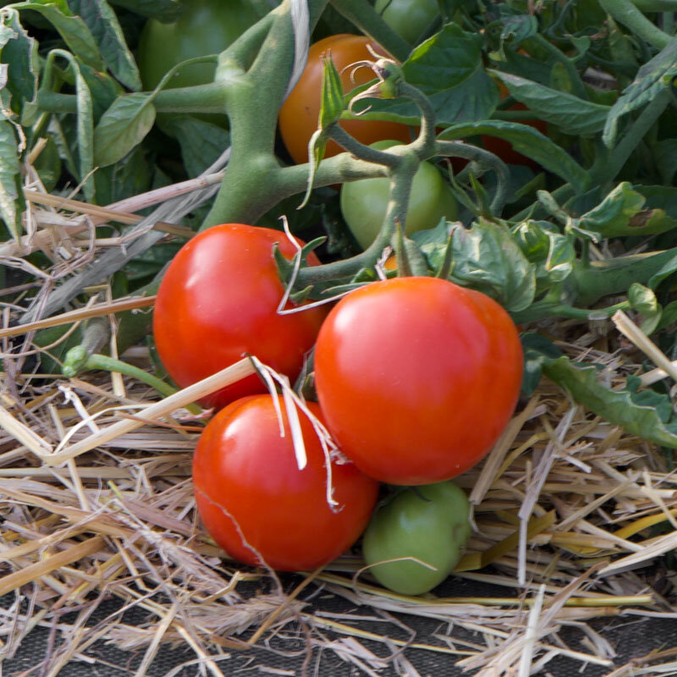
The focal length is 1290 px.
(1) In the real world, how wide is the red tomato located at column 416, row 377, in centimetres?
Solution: ~6.9 centimetres
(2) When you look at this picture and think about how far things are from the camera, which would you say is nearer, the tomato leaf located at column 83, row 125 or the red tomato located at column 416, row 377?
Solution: The red tomato
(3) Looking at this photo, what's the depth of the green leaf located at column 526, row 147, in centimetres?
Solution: ~51.8 centimetres
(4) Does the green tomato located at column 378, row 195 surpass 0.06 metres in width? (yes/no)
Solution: No
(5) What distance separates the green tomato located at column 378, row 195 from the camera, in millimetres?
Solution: ~530 millimetres
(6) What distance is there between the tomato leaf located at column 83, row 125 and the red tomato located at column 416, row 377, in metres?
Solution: ~0.194 metres
